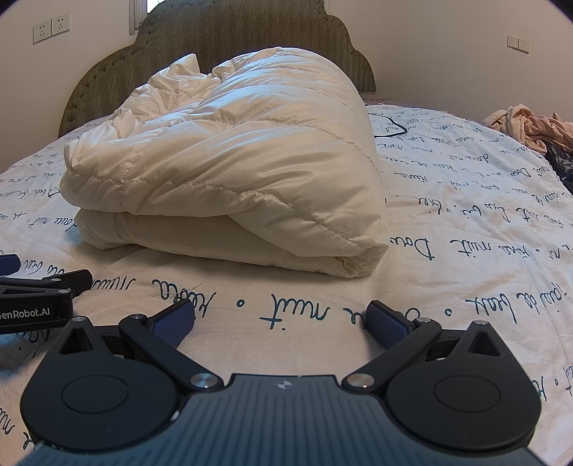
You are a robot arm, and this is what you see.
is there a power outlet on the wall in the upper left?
yes, there is

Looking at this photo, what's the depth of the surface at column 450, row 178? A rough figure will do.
30 centimeters.

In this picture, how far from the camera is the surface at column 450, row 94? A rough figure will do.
147 centimeters.

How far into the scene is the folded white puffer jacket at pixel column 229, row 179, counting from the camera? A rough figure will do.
13 centimeters.

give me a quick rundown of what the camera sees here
A puffy, cream-coloured padded item is folded into a pile on a bed with a patterned light sheet. Behind it is a dark curved headboard against a plain wall, and there's a bunched-up cloth off to the right. Black gripper parts show along the bottom and left edges.

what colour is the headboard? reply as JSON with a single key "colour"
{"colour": "dark grey-brown"}

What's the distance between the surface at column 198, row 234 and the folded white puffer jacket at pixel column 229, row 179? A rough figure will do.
5 centimeters.

